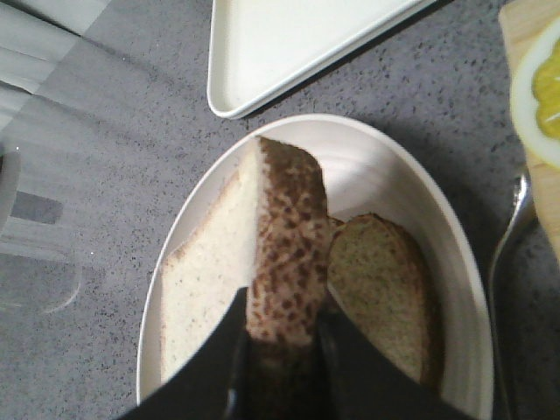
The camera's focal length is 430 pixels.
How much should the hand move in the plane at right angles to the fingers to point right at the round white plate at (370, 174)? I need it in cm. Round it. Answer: right: 3cm; up: 2cm
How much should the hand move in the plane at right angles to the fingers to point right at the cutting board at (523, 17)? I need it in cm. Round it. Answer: right: 8cm; up: 8cm
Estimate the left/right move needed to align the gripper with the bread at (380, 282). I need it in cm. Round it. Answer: right: 3cm
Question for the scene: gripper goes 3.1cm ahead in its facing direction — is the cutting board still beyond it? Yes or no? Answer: yes
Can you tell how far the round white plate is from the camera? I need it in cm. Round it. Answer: roughly 18cm
